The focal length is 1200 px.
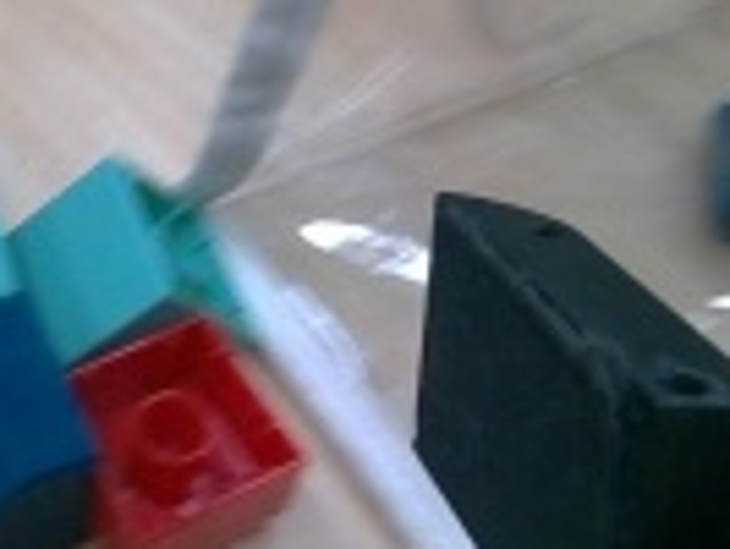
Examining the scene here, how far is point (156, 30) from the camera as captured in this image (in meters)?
0.275

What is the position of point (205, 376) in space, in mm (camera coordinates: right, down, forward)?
(-27, 17, 202)

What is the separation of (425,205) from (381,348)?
39mm

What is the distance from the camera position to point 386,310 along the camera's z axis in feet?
0.799

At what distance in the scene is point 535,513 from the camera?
0.088 metres

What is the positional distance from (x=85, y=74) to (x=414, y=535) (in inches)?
4.83

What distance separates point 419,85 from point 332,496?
10.9 cm

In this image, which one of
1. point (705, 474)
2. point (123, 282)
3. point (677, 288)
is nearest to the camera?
point (705, 474)

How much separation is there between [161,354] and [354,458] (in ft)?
0.138

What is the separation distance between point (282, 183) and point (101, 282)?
0.212 feet

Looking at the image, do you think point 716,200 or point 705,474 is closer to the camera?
point 705,474

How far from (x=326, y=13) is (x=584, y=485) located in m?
0.127

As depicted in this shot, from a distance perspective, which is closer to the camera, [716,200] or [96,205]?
[96,205]

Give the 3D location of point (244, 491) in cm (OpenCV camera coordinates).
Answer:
(-1.9, 3.4, 18.8)

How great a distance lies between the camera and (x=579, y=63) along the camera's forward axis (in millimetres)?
302

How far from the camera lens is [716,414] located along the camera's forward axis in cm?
7.7

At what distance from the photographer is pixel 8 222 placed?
232 millimetres

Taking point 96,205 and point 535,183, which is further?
point 535,183

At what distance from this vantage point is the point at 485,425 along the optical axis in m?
0.095

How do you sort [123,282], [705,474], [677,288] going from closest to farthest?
1. [705,474]
2. [123,282]
3. [677,288]

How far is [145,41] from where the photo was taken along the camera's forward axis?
27.2 centimetres

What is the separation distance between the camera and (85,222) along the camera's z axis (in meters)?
0.206

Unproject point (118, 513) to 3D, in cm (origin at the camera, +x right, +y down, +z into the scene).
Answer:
(-3.8, 3.7, 18.4)
